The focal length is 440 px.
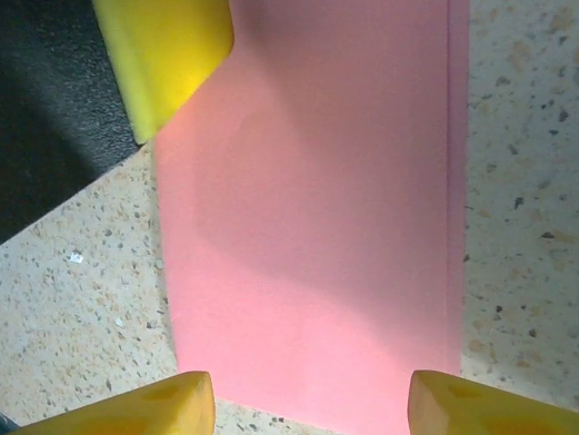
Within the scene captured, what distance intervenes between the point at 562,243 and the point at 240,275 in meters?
0.09

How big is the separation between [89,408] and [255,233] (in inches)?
2.72

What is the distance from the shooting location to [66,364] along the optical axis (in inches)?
8.40

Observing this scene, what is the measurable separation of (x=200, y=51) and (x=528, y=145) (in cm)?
7.1

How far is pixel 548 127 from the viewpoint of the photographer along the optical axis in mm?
86

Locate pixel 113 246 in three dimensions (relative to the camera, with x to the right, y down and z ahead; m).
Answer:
(-0.069, 0.012, 0.173)

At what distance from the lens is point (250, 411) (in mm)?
148

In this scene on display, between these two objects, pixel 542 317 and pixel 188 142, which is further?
pixel 188 142

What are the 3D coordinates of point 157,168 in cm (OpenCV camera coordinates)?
(-4.5, -1.7, 15.1)

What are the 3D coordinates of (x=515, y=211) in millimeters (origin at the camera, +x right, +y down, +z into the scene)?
(49, -1, 92)

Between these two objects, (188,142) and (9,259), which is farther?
(9,259)

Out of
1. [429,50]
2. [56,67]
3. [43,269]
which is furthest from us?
[43,269]

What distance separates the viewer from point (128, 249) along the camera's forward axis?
0.17 meters

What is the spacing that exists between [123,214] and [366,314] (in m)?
0.10

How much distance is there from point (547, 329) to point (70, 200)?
6.96 inches

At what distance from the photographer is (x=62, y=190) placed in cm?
8.0

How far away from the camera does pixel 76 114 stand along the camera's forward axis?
77 mm

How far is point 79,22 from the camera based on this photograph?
0.07 meters

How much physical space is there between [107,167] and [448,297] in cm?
8.1

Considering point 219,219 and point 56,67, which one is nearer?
point 56,67

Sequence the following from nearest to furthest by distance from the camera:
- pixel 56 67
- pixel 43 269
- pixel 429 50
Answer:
pixel 56 67 < pixel 429 50 < pixel 43 269

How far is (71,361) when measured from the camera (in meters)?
0.21

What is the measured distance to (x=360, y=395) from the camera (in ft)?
0.40
